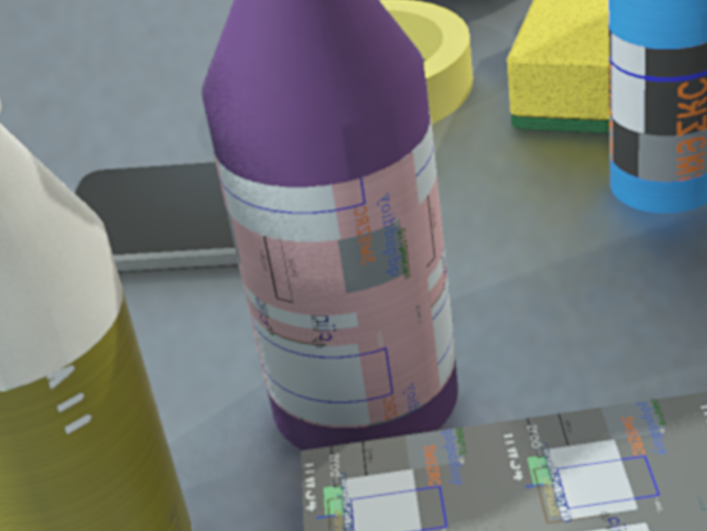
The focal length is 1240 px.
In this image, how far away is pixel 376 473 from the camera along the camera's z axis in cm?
36.4

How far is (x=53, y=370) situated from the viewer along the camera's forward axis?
0.294 metres

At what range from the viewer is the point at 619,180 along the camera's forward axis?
496 mm

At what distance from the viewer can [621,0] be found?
45.1 cm

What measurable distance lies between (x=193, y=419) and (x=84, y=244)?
0.144m

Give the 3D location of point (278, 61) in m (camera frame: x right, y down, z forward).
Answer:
(-0.020, -0.054, 0.328)

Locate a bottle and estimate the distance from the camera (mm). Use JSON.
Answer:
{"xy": [668, 52], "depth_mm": 449}

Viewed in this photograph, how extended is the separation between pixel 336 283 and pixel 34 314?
0.330ft

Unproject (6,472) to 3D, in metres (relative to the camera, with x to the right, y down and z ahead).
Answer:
(-0.083, 0.050, 0.305)

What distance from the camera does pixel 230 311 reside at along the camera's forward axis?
18.68 inches

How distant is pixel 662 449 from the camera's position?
0.356m

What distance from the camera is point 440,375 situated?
39.8 cm

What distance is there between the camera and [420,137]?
0.351m
